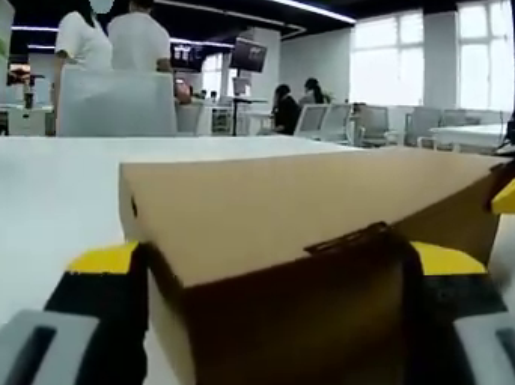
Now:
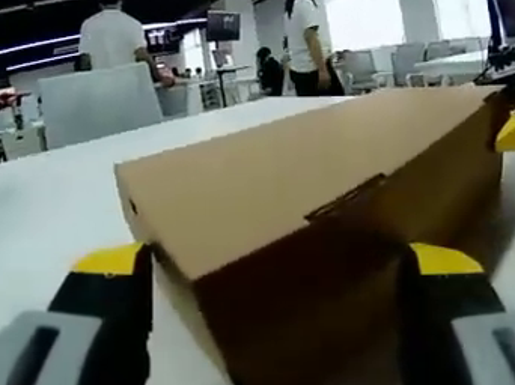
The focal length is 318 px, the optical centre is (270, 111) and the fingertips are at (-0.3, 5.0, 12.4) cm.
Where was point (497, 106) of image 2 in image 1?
[501, 175]
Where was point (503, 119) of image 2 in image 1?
[504, 184]
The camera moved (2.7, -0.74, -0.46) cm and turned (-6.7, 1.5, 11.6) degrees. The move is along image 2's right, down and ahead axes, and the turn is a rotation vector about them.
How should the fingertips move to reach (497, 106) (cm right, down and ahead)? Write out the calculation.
Match in image 1: (501, 175)
Lens distortion: too large to triangulate
Estimated depth ≈ 21.4 cm
Right of the camera ≈ 18.8 cm
Down from the camera ≈ -0.5 cm
From the fingertips = (right, down, depth) − fingertips = (18.8, -0.5, 21.4) − (-0.3, 5.0, 12.4) = (19.1, -5.5, 9.0) cm
Between the fingers? no
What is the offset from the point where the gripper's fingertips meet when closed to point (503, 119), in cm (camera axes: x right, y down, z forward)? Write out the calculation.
Match in image 1: (504, 184)
Lens distortion: too large to triangulate
Estimated depth ≈ 22.9 cm
Right of the camera ≈ 20.9 cm
Down from the camera ≈ 0.7 cm
From the fingertips = (right, down, depth) − fingertips = (20.9, 0.7, 22.9) − (-0.3, 5.0, 12.4) = (21.2, -4.3, 10.5) cm
Between the fingers? no
